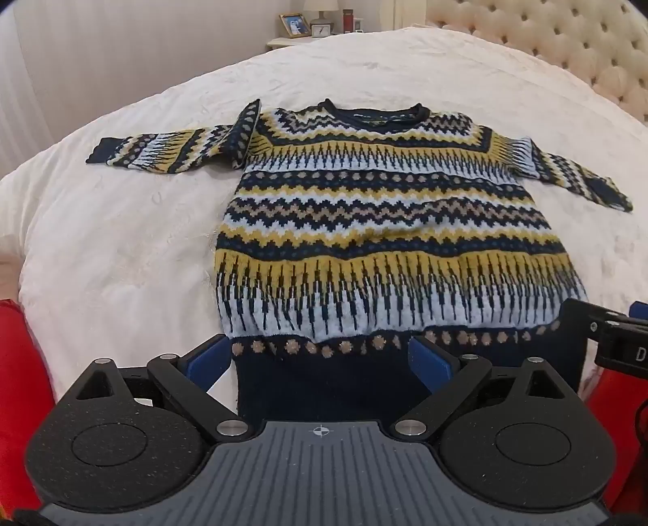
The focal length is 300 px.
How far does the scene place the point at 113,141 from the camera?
428mm

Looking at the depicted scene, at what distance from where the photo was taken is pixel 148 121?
47.0 centimetres

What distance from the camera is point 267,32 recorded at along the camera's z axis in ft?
4.213

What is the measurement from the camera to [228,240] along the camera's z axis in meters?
0.270

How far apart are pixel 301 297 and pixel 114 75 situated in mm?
1352

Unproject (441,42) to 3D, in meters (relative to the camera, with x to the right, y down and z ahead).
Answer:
(0.454, -0.850, 0.815)

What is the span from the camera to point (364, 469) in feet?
0.160

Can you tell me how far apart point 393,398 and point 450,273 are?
0.129 metres

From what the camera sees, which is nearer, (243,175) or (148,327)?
(148,327)

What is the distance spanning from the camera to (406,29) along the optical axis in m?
0.906

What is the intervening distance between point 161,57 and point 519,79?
1.461 metres

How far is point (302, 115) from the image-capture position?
467mm

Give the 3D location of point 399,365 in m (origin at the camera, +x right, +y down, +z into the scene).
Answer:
(0.060, 0.073, 0.214)

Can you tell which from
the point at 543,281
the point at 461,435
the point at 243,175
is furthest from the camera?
the point at 243,175

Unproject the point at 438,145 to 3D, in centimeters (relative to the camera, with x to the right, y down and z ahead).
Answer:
(18.0, -18.8, 40.5)

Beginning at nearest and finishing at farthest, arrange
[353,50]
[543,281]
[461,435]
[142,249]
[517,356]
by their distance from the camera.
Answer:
[461,435], [517,356], [543,281], [142,249], [353,50]

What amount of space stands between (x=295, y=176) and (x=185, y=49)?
51.56 inches

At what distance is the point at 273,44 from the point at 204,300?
164.5 centimetres

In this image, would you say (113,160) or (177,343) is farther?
(113,160)

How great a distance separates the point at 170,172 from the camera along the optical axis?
0.373m

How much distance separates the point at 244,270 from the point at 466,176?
310mm

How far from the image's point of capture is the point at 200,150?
0.396 meters

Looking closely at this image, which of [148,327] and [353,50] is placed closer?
[148,327]
